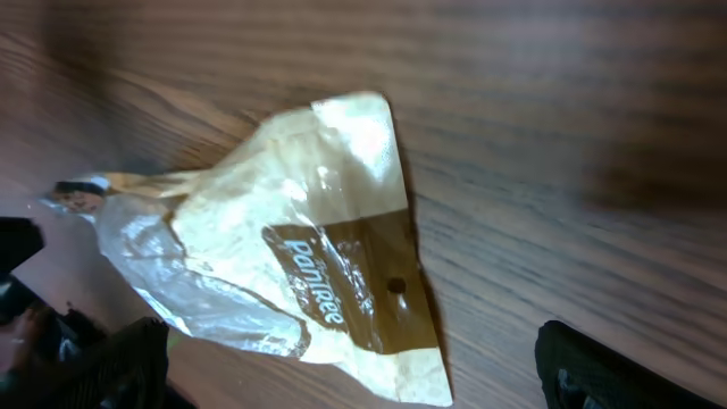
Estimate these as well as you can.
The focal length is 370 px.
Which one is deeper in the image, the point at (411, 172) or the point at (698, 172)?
I'd go with the point at (411, 172).
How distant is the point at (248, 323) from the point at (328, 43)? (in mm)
Somewhere around 150mm.
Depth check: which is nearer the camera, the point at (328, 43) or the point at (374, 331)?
It looks like the point at (328, 43) is nearer.
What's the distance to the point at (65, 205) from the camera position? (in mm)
I'd say 222mm.
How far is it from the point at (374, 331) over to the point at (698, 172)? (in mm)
approx 124mm
